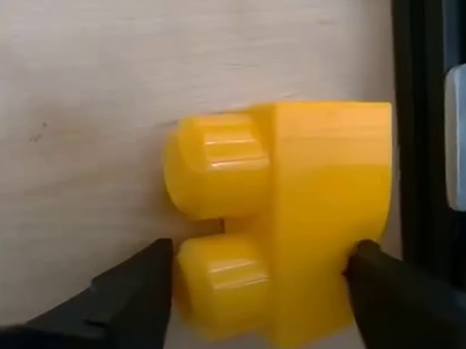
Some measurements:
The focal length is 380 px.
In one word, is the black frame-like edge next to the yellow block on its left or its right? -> Right
Gripper-frame vertical error to the black frame rail seen at [436, 95], in meters? -> Up by 0.042 m
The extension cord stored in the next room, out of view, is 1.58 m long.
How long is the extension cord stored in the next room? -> The extension cord is 1.58 m long.
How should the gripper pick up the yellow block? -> Squeeze opposite sides evenly, then lift.
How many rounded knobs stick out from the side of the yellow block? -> There are two rounded knobs on the yellow block.
How far ahead of your fingertips is the black frame rail seen at [436, 95], counting only the way the gripper faces, in meters? -> 0.022 m
